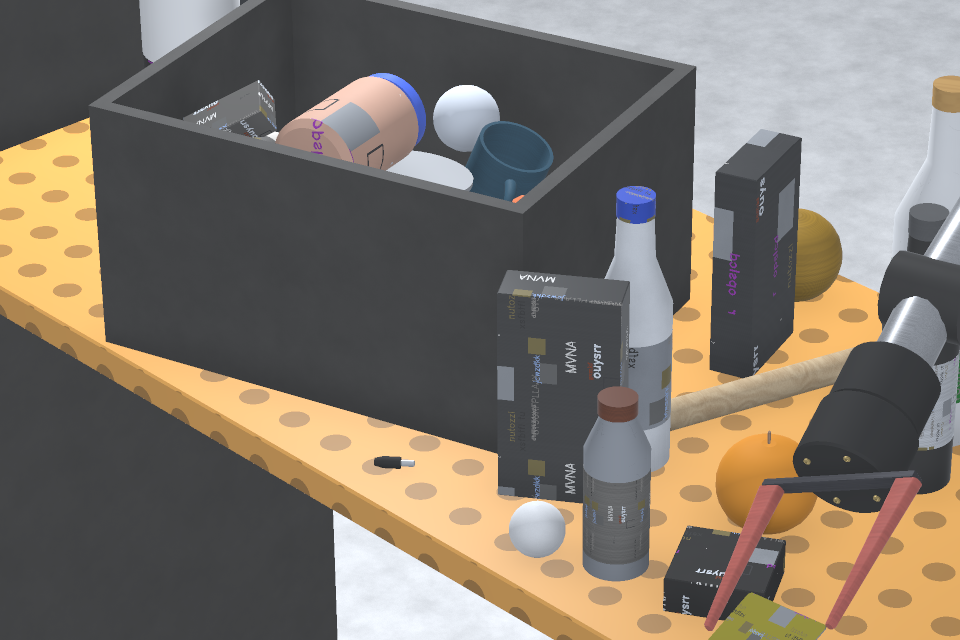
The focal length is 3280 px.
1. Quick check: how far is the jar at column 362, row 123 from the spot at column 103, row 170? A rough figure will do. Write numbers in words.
twenty-two centimetres
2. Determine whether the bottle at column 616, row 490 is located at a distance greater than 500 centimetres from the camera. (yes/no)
no
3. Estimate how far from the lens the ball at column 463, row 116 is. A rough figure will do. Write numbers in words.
two hundred seventy-five centimetres
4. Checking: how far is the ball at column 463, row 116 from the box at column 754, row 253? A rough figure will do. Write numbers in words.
twenty-nine centimetres
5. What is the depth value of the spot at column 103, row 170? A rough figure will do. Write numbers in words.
two hundred sixty-seven centimetres
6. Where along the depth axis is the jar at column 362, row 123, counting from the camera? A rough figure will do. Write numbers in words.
two hundred sixty-three centimetres
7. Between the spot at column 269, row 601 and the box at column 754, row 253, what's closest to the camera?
the box at column 754, row 253
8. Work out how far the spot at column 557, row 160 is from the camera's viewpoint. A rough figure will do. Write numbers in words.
two hundred eighty centimetres
